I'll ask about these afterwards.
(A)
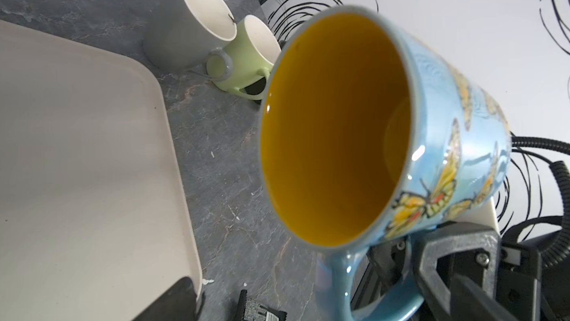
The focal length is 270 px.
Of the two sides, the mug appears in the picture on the left.
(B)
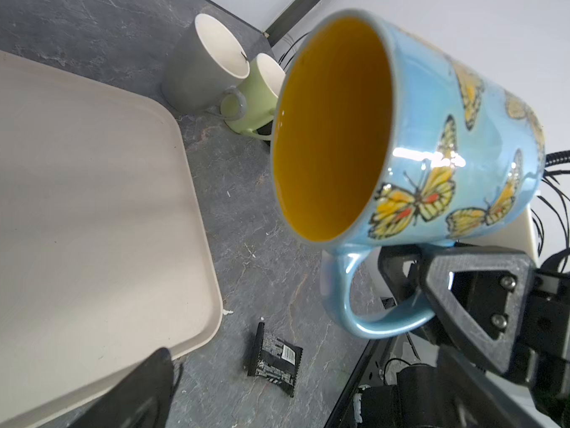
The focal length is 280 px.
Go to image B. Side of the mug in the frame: right.
